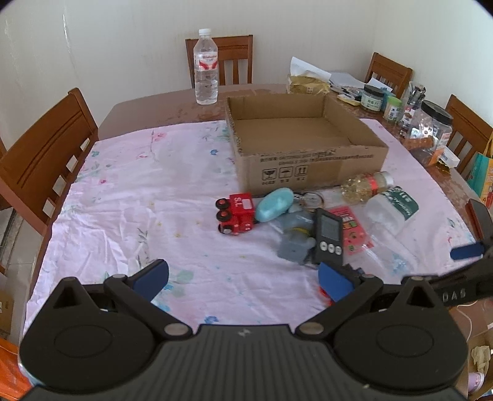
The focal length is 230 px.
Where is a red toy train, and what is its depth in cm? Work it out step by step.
Position in the image: (235, 215)
Edges: (232, 194), (238, 233)
Span in pixels = sqrt((238 - 232)**2 + (233 - 194)**2) = 39 px
True span ~ 5.2 cm
Depth = focal length * true span / span in pixels = 230 * 5.2 / 39 = 30.7 cm
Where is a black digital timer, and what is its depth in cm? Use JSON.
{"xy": [327, 252], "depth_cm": 24.8}
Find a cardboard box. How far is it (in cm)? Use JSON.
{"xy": [298, 142], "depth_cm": 42.4}
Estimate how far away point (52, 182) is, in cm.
39.3
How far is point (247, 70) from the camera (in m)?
1.175
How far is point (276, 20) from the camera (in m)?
1.017
